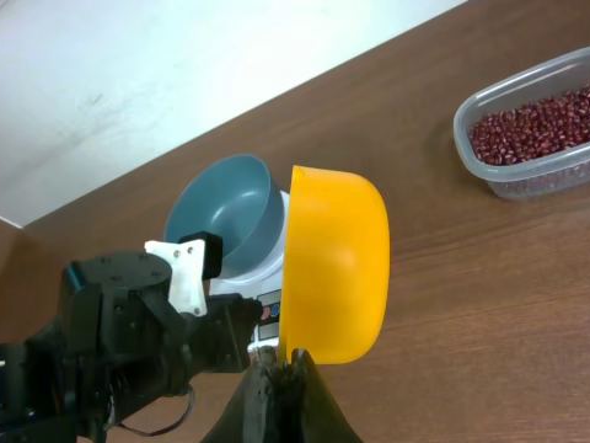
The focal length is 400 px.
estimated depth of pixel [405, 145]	53.0 centimeters.
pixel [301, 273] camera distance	10.0 centimeters.
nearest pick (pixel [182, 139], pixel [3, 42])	Pixel [3, 42].
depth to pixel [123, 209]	83.0 centimeters.
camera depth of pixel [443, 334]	38.1 centimeters.
